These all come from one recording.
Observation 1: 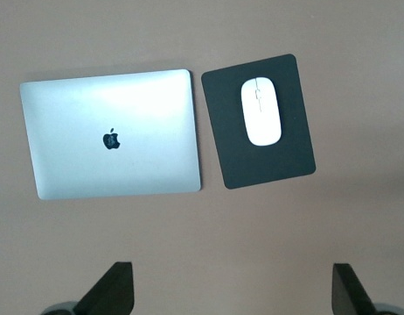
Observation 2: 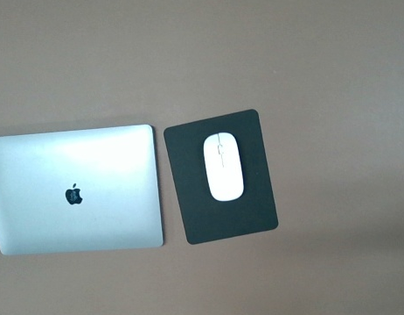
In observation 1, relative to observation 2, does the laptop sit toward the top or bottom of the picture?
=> Top
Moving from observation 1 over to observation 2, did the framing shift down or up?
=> Up
